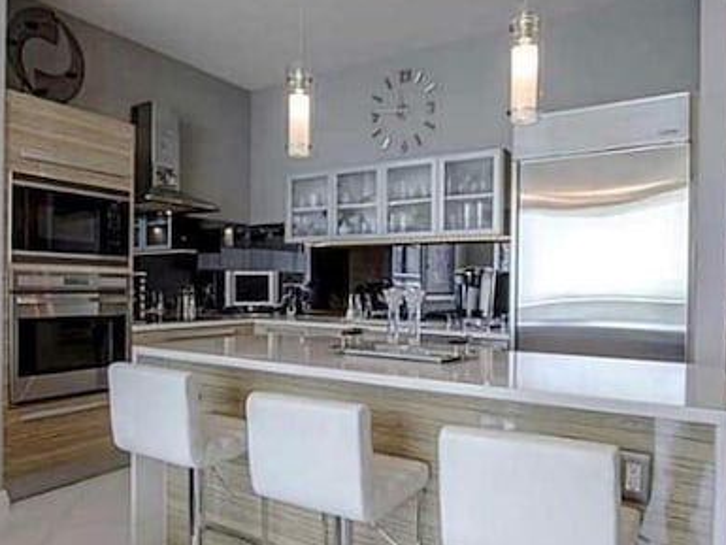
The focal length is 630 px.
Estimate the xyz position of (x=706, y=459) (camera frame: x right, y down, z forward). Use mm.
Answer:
(875, 479, 1620)

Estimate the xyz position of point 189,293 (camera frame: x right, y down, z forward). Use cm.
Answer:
(-146, 18, 524)

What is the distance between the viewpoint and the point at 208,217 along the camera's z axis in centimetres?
546

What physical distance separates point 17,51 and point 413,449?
11.1 ft

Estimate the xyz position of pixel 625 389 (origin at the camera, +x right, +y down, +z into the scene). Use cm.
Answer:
(71, 32, 172)

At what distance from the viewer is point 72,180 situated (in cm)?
370

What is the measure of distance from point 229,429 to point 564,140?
250 cm

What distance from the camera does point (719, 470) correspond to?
1.55 m

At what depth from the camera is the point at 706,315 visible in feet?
10.2

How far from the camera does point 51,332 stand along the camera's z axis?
3558mm

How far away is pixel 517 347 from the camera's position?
3.77 meters

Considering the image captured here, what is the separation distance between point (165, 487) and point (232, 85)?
395cm

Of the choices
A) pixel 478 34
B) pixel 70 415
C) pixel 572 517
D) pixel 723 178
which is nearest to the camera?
pixel 572 517

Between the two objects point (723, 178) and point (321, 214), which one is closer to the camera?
point (723, 178)

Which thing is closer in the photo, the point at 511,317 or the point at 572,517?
the point at 572,517

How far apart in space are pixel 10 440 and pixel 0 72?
6.39ft

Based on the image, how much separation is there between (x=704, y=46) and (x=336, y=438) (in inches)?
107

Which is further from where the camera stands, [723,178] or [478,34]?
[478,34]

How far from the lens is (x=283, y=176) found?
5.70 meters

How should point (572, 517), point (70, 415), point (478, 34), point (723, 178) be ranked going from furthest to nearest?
1. point (478, 34)
2. point (70, 415)
3. point (723, 178)
4. point (572, 517)

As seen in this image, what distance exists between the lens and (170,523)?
9.04 feet

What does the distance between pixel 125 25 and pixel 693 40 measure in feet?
12.0

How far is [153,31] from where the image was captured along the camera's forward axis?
453cm
